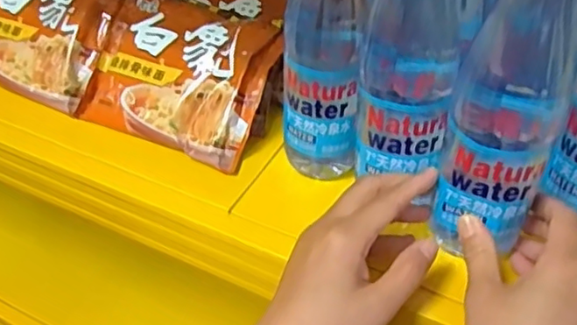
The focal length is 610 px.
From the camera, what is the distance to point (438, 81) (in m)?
0.38

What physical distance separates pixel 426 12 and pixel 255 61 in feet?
0.56

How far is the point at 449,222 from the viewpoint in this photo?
40.2cm

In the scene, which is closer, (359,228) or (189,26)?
(359,228)

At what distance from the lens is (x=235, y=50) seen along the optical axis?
493 millimetres

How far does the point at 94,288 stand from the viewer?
43.58 inches

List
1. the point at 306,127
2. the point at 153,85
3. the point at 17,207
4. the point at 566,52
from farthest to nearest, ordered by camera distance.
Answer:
the point at 17,207, the point at 153,85, the point at 306,127, the point at 566,52

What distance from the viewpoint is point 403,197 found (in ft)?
1.24

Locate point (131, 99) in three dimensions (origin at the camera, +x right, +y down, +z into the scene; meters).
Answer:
(-0.133, -0.053, 0.512)

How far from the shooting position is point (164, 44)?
52.6 cm

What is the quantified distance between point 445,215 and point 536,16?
0.451ft

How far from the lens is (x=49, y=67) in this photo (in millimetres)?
552

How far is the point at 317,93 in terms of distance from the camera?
42.3 centimetres

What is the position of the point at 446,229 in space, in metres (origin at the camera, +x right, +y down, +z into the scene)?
(0.103, 0.044, 0.404)

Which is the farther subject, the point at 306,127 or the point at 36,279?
the point at 36,279

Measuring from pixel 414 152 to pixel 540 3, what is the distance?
121 millimetres

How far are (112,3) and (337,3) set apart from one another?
26.4 centimetres

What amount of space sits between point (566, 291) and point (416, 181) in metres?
0.10

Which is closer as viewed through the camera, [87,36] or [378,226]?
[378,226]

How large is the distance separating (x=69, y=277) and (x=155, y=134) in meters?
0.69

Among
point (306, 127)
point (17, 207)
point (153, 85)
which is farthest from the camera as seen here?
point (17, 207)

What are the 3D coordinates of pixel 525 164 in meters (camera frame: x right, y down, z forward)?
(0.137, 0.001, 0.357)

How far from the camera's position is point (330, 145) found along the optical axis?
455 millimetres
